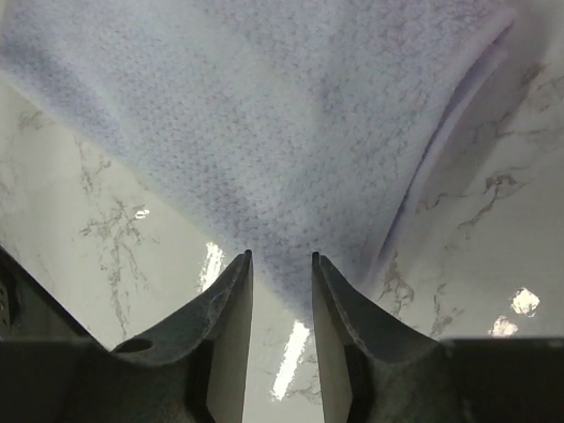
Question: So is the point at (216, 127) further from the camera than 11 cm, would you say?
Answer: Yes

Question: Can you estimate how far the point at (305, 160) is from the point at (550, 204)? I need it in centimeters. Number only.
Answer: 8.3

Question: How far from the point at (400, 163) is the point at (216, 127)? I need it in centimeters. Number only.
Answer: 8.3

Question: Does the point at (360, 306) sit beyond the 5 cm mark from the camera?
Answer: Yes

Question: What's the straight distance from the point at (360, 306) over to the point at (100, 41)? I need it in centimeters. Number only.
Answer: 18.7

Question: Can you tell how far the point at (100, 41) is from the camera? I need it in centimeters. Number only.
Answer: 20.6

